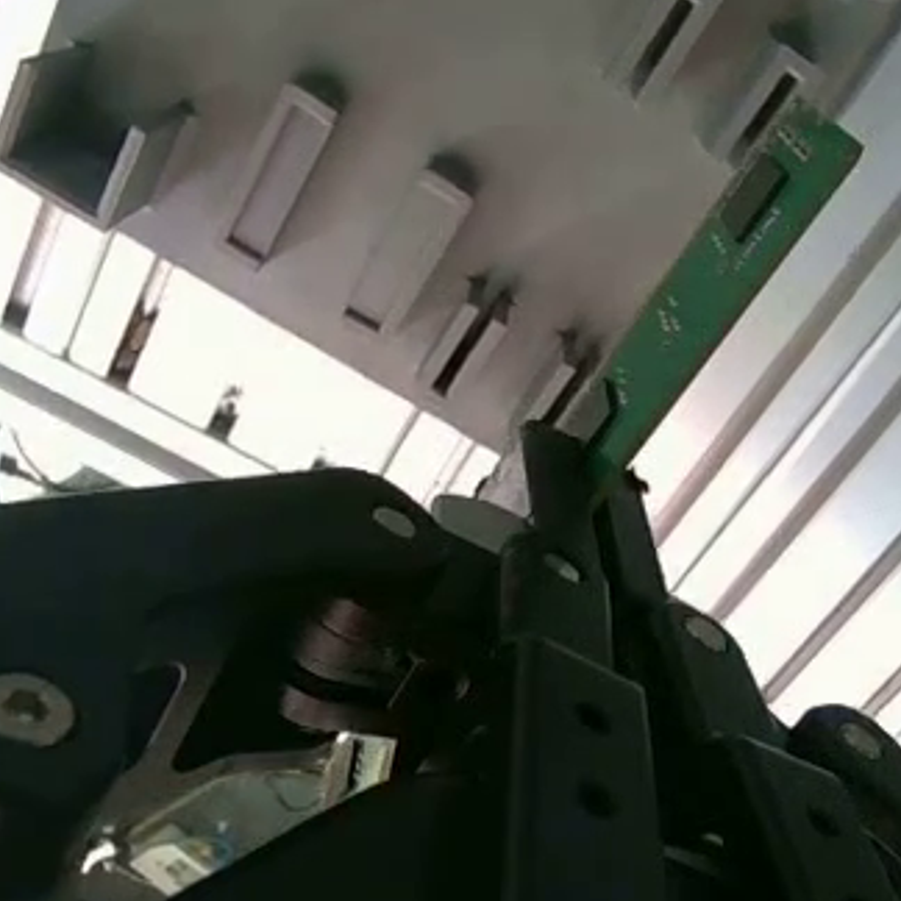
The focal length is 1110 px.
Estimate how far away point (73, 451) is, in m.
0.41
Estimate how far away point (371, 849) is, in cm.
8.1
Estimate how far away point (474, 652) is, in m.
0.12
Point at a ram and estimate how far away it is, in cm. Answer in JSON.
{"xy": [713, 282], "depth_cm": 15.9}
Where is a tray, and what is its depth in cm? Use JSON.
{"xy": [443, 43], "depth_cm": 32.4}
